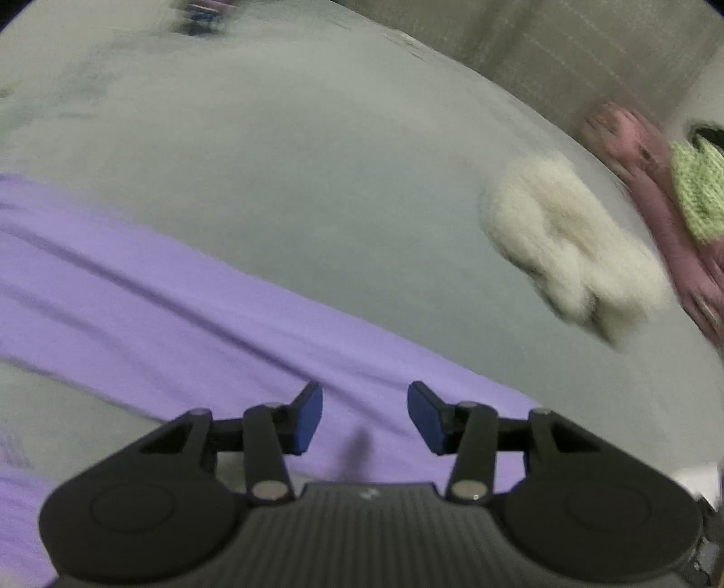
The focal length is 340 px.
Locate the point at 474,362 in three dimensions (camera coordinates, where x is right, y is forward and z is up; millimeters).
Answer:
(86, 265, -43)

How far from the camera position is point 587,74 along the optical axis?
1.351m

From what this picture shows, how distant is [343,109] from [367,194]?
18.7 centimetres

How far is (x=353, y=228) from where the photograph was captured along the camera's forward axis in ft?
0.949

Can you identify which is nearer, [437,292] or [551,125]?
[437,292]

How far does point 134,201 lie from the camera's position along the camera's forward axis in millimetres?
218

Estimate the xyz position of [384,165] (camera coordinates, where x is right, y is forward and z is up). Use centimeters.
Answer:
(1.8, 36.2, 16.7)

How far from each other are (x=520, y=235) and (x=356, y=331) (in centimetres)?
23.7

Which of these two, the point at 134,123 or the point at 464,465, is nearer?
the point at 464,465

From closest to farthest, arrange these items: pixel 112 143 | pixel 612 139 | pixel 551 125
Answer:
pixel 112 143 → pixel 551 125 → pixel 612 139

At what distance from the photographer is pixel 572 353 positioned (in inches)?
12.85

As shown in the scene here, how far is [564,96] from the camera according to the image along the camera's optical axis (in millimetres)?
1525

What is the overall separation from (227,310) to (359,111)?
0.366 m

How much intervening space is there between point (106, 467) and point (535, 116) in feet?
4.325

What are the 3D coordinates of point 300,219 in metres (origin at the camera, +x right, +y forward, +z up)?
(-0.058, 0.272, 0.077)

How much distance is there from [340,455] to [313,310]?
0.098 meters

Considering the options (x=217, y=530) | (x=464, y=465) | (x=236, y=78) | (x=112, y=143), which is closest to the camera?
(x=217, y=530)

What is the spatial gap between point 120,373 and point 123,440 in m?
0.040

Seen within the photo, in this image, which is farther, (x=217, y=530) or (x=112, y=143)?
(x=112, y=143)

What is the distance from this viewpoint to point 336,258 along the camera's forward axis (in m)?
0.266

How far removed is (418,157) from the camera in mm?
403

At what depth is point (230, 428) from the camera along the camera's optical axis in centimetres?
9.0

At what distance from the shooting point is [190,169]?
25.6cm
